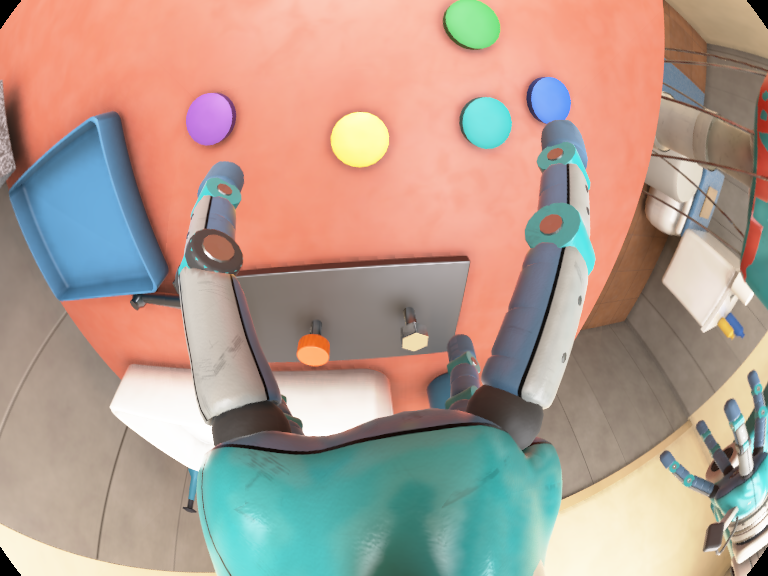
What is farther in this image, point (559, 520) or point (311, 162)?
point (559, 520)

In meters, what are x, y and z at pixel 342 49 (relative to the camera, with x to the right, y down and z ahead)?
(-0.030, -0.172, 0.148)

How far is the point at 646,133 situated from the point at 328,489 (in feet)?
1.298

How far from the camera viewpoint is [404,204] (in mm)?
233

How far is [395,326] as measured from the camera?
309 millimetres

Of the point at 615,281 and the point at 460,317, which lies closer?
the point at 460,317

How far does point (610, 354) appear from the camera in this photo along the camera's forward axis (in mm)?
1619

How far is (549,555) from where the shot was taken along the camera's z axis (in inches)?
27.87

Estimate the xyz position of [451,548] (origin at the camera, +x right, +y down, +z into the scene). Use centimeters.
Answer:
(0.7, 2.9, 2.1)

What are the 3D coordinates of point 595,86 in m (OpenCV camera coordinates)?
(0.199, -0.189, 0.159)

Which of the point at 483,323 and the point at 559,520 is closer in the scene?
the point at 483,323

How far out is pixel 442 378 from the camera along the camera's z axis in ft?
1.280

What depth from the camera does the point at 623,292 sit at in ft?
5.353

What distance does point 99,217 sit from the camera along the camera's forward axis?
188 millimetres

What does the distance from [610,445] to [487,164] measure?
1870mm

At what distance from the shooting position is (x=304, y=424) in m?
0.300

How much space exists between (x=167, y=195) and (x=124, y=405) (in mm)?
357

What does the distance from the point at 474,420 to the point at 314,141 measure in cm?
21.7

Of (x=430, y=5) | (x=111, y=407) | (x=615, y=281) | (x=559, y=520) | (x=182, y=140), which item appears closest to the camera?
(x=430, y=5)

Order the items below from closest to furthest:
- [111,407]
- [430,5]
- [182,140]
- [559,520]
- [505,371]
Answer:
[505,371], [430,5], [182,140], [111,407], [559,520]

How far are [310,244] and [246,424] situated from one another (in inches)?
8.82

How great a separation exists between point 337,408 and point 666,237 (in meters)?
2.493

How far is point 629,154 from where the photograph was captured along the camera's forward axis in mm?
199
